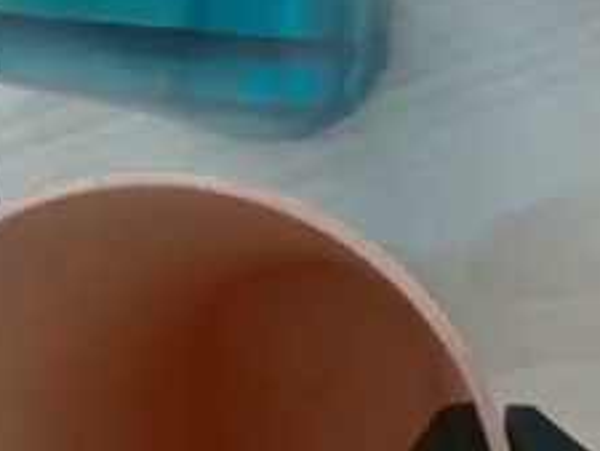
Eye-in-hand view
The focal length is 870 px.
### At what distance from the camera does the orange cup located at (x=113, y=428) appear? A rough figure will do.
around 145 mm

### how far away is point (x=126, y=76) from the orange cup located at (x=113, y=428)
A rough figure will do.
around 58 mm

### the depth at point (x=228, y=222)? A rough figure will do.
around 118 mm

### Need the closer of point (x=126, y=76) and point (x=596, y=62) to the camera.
point (x=126, y=76)

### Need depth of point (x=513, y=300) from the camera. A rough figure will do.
around 222 mm

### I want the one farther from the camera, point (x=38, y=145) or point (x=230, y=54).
point (x=38, y=145)

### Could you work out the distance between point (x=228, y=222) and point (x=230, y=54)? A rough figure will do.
around 29 mm

